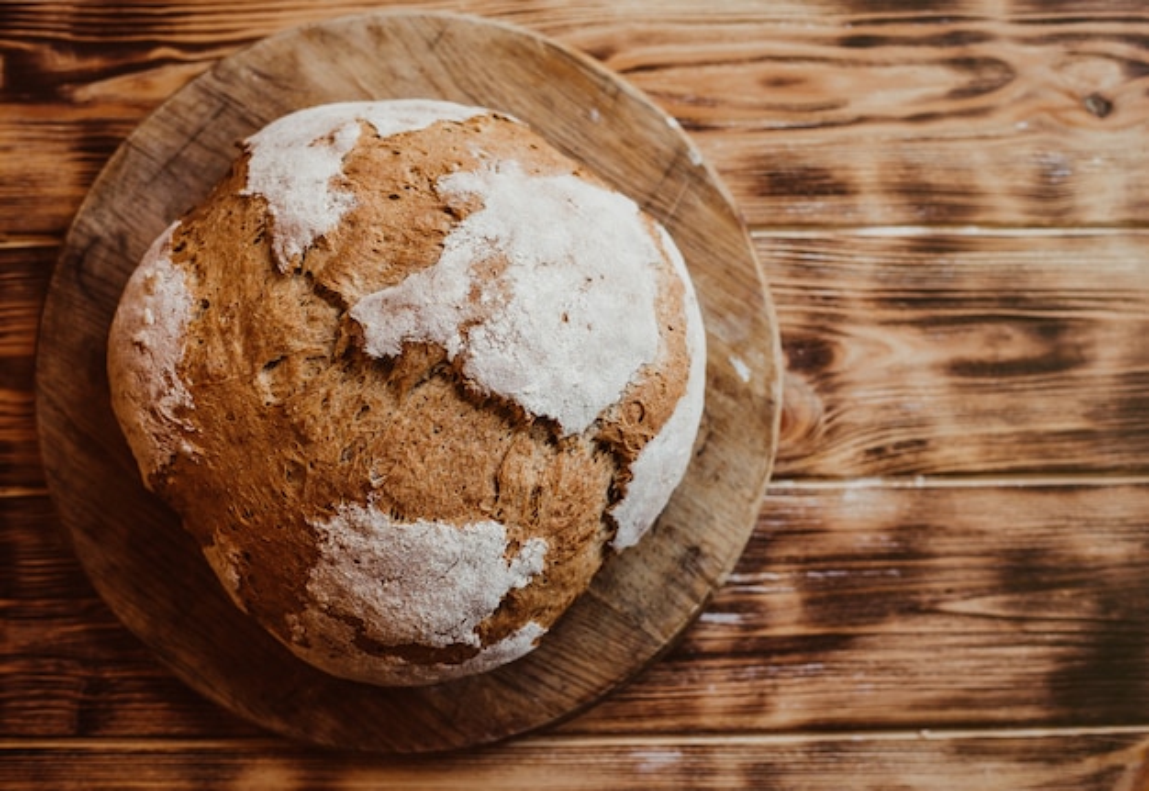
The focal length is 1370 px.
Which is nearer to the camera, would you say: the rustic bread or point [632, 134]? rustic bread
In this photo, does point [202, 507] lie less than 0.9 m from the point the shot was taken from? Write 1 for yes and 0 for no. 1
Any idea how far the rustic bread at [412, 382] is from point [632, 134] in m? 0.188
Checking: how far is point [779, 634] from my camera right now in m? 0.678
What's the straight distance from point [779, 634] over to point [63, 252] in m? 0.387
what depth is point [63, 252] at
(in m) 0.634
